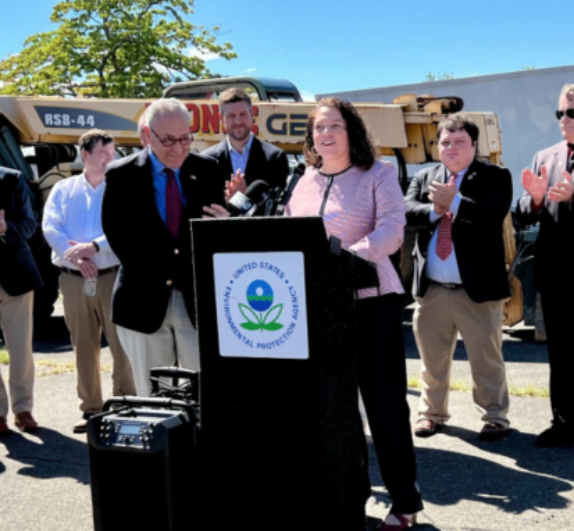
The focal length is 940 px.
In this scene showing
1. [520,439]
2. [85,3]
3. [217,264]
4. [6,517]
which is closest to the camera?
[217,264]

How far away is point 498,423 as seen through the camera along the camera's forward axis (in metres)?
5.77

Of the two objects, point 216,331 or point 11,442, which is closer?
point 216,331

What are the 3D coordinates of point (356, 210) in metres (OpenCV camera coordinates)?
(0.29, -0.23, 4.01)

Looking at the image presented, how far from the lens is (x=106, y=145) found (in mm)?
6306

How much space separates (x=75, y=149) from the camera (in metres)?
11.4

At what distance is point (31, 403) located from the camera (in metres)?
6.27

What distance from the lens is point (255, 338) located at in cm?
345

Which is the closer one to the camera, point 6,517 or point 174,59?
point 6,517

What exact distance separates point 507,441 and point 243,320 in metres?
2.82

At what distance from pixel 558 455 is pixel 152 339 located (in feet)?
7.92

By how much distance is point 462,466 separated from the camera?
17.1 feet

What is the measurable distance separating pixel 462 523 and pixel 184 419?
1481 millimetres

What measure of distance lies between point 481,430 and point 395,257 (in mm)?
1589

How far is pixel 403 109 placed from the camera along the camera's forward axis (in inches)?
436

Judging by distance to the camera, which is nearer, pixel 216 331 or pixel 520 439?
pixel 216 331

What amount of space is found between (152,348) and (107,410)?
77 cm

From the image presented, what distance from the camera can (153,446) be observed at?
11.7 feet

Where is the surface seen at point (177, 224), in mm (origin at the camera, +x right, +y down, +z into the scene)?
(-530, -198, 4514)

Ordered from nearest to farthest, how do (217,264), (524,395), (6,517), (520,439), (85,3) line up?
(217,264), (6,517), (520,439), (524,395), (85,3)

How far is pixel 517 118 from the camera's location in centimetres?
1859

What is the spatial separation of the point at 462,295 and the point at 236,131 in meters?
1.68

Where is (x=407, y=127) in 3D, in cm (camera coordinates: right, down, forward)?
(142, -163, 1111)
